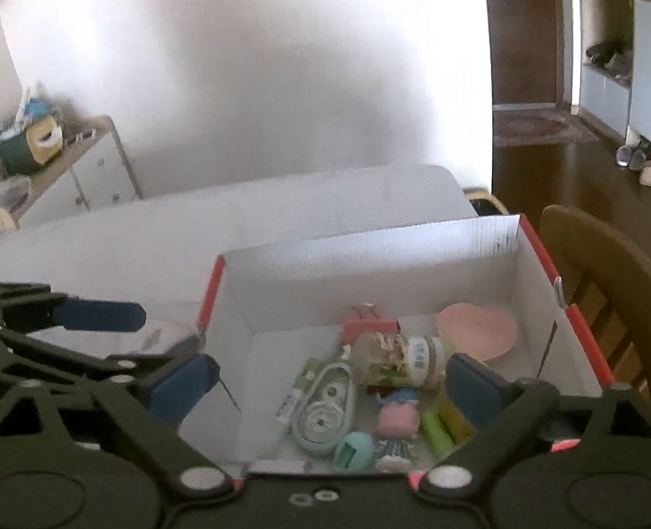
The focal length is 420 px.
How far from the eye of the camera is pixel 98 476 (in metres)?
0.051

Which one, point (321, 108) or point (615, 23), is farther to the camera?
point (615, 23)

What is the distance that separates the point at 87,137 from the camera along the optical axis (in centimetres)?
117.2

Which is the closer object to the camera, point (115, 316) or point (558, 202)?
point (115, 316)

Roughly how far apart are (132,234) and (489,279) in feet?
1.806

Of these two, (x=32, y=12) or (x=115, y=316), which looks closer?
(x=115, y=316)

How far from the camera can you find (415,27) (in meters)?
1.067

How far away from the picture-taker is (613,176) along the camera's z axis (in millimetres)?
1840

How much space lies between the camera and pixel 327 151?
52.44 inches

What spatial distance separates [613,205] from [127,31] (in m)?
2.154

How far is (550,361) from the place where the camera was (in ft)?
0.927

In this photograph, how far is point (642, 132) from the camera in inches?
68.60

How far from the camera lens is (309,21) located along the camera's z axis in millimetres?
1067

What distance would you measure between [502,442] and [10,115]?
5.291ft

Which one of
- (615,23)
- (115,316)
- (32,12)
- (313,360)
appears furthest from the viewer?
(615,23)

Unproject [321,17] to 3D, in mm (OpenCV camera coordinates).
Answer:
(-13, -711, 1060)

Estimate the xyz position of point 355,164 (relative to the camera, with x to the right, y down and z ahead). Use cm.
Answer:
(9.8, -33.1, 135.6)

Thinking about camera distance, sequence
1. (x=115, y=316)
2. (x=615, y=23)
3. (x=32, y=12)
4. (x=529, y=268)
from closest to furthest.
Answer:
1. (x=115, y=316)
2. (x=529, y=268)
3. (x=32, y=12)
4. (x=615, y=23)

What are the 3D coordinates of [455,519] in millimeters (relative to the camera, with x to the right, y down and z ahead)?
(18, 35, 48)

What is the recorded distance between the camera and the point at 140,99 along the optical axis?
1.211 m

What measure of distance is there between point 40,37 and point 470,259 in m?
1.517

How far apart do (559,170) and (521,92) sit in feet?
3.028

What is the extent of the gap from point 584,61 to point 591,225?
2618 mm
